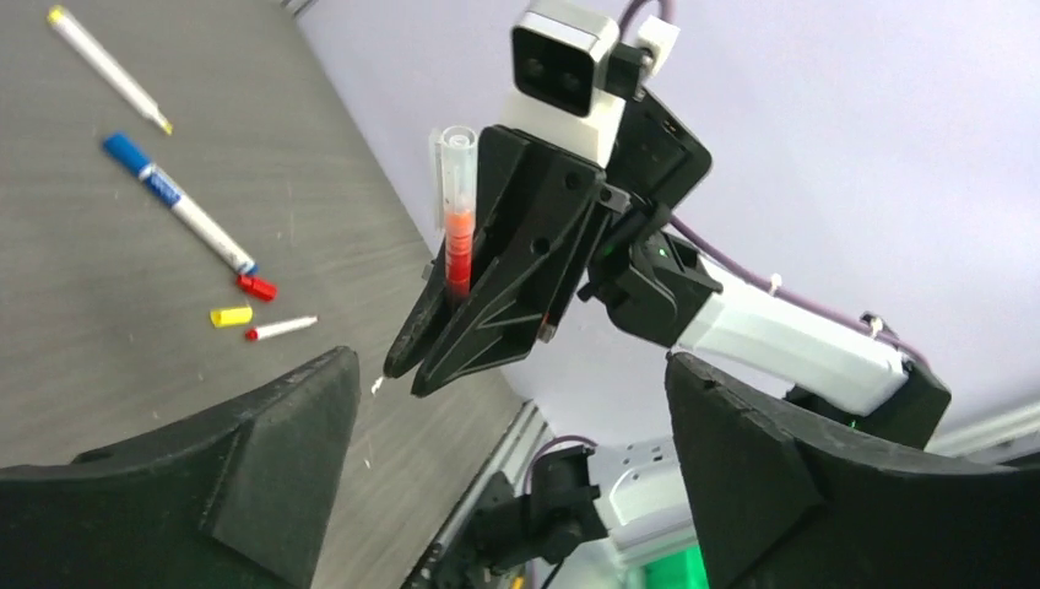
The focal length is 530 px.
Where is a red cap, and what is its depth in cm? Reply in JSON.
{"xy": [254, 285], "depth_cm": 45.0}
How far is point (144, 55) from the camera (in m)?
0.486
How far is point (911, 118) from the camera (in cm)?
64.1
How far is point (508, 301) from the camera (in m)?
0.247
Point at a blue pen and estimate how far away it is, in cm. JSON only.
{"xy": [120, 147], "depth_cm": 40.2}
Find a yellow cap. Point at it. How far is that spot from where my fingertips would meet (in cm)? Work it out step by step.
Where the fingertips would meet: pixel (510, 361), depth ≈ 14.9 cm
Yellow cap: pixel (236, 315), depth ≈ 42.2 cm
Ahead = object depth − fingertip depth = 42.2 − 14.9 = 27.3 cm
Right of the fingertips ≈ -22.5 cm
Down from the fingertips ≈ -0.4 cm
Distance = √(ahead² + right² + down²) = √(27.3² + (-22.5)² + (-0.4)²) = 35.4 cm
